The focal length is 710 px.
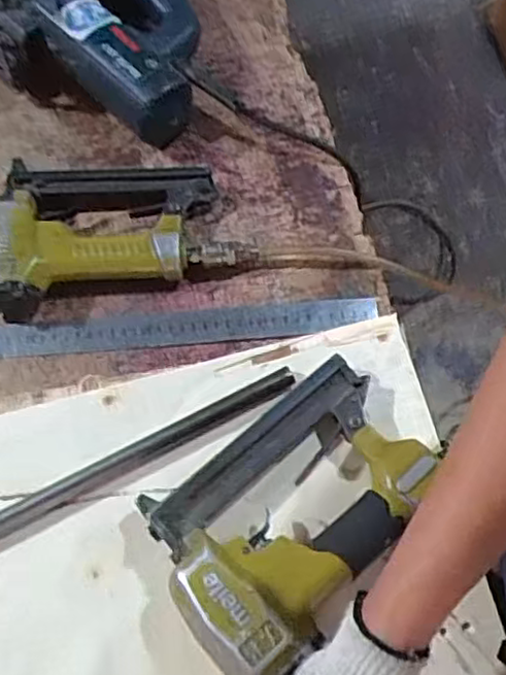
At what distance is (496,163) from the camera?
4.808 feet

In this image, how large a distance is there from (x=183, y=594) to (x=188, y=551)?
2.7 centimetres

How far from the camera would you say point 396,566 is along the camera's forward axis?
0.378 meters

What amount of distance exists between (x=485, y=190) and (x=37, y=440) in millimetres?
1175

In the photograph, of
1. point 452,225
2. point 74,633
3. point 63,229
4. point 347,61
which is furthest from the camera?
point 347,61

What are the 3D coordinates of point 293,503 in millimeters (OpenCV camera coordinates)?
(30, 122, 515)

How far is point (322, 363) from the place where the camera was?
54.9 centimetres

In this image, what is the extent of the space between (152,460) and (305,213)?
10.22 inches

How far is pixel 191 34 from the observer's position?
68.2 centimetres

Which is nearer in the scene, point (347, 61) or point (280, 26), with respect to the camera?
point (280, 26)

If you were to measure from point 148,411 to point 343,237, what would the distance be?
0.228 metres

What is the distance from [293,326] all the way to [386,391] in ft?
0.334

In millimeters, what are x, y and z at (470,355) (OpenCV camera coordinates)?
(416, 34, 1339)

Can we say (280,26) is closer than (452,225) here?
Yes

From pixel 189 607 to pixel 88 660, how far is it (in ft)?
0.304

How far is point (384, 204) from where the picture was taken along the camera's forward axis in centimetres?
147.0

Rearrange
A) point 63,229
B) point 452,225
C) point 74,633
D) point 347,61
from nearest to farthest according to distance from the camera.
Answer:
point 74,633 → point 63,229 → point 452,225 → point 347,61

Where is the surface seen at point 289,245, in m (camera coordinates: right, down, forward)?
(0.032, -0.079, 0.618)

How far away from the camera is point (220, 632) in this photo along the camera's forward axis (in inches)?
16.95

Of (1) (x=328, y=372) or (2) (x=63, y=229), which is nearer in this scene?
(1) (x=328, y=372)

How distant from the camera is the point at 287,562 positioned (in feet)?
1.526

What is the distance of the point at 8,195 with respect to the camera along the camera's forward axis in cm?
61.4

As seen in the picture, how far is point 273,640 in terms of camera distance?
42.6 centimetres
